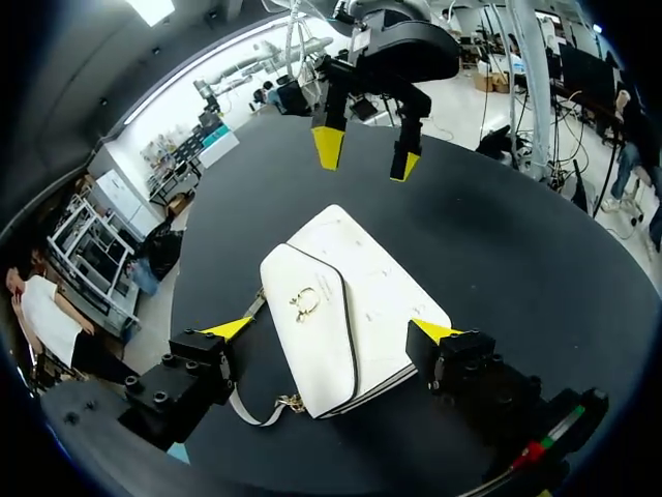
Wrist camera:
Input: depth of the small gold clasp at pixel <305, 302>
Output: 8.0 inches
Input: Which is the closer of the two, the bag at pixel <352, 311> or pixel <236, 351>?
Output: pixel <236, 351>
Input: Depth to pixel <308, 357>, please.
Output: 6.6 inches
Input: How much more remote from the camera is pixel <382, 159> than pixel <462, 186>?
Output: 5.1 inches
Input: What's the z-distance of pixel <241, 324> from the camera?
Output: 3.8 inches
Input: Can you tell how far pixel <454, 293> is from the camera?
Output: 7.8 inches
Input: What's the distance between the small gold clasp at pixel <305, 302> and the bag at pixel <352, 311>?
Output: 2.0 inches
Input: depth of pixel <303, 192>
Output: 17.8 inches
